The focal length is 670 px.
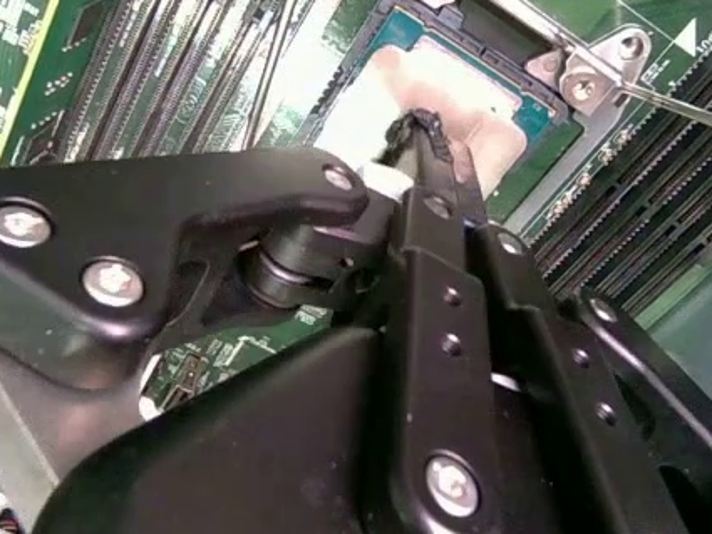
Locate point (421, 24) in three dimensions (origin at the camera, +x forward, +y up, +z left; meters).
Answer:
(0.145, 0.055, -0.015)

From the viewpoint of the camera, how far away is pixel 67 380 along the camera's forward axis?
2.82 inches

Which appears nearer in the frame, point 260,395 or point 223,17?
point 260,395

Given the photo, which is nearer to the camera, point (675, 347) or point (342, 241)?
point (342, 241)

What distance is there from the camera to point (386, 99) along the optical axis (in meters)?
0.152

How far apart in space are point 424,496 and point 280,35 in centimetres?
10.9

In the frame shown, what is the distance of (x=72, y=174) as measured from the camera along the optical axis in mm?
84

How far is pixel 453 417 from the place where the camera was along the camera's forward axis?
0.073 m

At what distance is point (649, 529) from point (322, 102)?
11.8 centimetres

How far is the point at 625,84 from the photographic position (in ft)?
0.480

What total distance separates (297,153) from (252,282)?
0.024 m

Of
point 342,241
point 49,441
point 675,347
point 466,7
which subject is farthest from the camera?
point 675,347

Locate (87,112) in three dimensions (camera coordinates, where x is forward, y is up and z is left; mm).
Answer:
(164, 38, 67)

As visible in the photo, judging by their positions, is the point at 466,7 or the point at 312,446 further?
the point at 466,7

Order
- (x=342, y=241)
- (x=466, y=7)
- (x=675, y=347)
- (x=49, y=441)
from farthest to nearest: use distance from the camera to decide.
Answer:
1. (x=675, y=347)
2. (x=466, y=7)
3. (x=342, y=241)
4. (x=49, y=441)

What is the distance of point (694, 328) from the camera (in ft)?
0.589

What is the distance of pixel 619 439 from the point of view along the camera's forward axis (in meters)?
0.084

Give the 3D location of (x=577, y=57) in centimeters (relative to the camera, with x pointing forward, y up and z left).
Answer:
(14.5, 4.7, -5.0)

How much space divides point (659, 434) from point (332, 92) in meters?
0.102

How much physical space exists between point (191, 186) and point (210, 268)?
0.049 ft

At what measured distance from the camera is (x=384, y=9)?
144 mm

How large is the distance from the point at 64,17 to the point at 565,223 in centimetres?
12.7

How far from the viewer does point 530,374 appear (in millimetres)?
97
